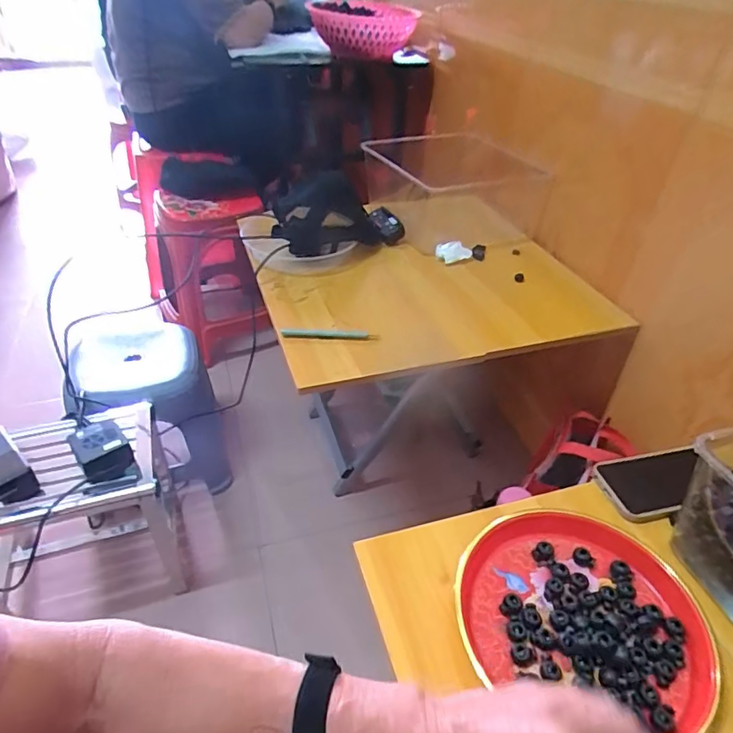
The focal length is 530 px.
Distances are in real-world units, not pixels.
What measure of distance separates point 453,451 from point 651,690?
79.3 centimetres

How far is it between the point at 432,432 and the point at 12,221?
53.17 inches

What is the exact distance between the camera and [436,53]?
46.92 inches

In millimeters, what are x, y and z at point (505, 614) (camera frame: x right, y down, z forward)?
(128, 229, 485)

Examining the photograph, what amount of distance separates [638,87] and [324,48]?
63.0 centimetres

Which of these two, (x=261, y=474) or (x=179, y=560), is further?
(x=261, y=474)

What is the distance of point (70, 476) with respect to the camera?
78.6 cm

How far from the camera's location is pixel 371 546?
541 mm

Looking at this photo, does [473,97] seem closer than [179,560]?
No

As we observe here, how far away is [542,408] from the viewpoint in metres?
1.142

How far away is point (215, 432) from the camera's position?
1.046 m

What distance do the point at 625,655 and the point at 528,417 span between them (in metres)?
0.735

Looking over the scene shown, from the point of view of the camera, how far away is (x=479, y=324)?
0.938 meters

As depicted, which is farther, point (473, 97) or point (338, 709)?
point (473, 97)

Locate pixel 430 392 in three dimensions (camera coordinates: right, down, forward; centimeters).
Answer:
(14.3, 5.8, 117.6)

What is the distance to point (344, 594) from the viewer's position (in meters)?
1.016

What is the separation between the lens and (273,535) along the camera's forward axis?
1.059 m

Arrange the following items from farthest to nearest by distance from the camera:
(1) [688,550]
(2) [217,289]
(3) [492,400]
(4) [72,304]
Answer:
(4) [72,304], (2) [217,289], (3) [492,400], (1) [688,550]

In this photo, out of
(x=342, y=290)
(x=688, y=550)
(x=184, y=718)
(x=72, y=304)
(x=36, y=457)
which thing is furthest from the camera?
(x=72, y=304)

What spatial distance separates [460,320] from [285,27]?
0.778 meters

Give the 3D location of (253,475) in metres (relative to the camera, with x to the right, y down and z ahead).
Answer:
(-0.261, 0.250, 1.209)

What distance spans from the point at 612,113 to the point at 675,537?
2.792 feet

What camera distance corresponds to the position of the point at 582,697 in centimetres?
33.8
